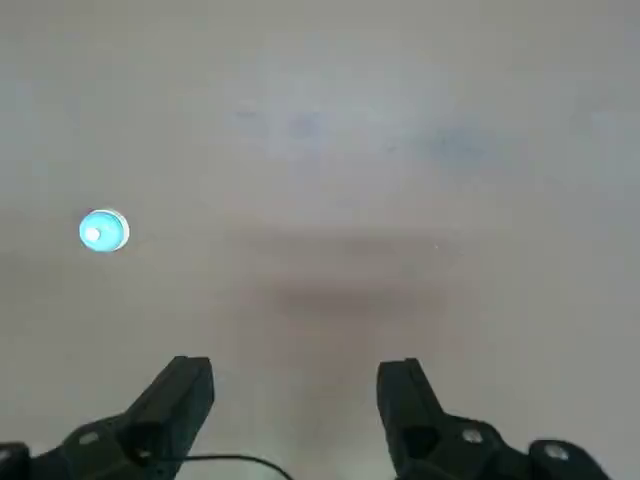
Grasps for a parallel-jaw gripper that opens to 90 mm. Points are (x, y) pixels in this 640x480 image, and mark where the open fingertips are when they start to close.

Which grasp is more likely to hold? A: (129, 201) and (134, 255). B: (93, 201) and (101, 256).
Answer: B

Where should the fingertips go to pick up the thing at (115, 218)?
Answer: [[95, 203], [118, 255]]

